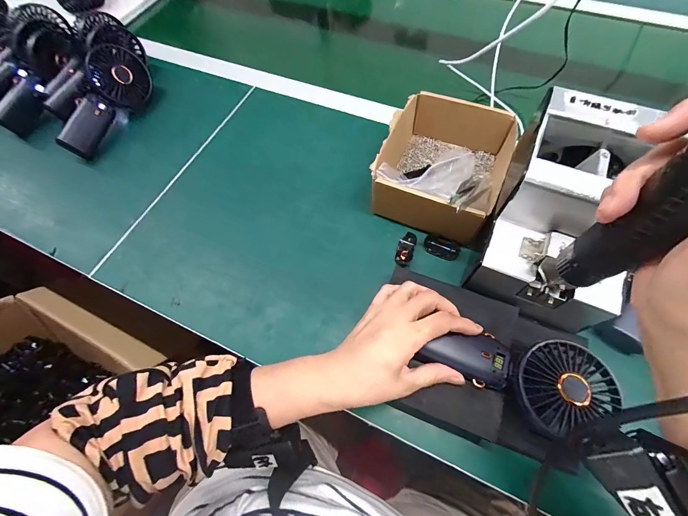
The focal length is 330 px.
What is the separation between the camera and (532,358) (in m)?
0.302

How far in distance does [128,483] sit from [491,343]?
0.335 metres

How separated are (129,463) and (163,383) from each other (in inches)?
2.39

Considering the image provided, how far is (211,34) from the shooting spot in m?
1.059

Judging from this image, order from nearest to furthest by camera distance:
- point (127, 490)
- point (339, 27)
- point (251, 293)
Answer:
point (127, 490)
point (251, 293)
point (339, 27)

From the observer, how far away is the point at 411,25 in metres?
0.917

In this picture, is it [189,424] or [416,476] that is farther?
[416,476]

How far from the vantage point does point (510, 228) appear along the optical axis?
0.328m

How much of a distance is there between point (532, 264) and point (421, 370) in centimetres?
14.6

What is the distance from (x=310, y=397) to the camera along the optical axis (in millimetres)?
283

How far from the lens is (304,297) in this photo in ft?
1.330

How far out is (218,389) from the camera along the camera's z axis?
27.9 centimetres

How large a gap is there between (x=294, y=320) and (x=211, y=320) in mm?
101

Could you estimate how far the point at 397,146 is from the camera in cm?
45.0

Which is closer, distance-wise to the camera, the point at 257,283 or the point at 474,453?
the point at 474,453

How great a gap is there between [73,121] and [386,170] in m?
0.553

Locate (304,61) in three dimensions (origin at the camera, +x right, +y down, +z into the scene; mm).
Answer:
(-161, -805, 1330)

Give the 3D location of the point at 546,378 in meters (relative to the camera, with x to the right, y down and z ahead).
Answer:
(0.182, 0.108, 0.292)

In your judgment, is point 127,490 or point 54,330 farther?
point 54,330

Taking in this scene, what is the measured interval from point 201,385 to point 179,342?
0.898 ft

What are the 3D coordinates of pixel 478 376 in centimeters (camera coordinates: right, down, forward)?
(12.5, 11.1, 30.3)

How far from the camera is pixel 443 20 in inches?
34.07

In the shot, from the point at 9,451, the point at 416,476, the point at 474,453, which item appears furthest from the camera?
the point at 416,476
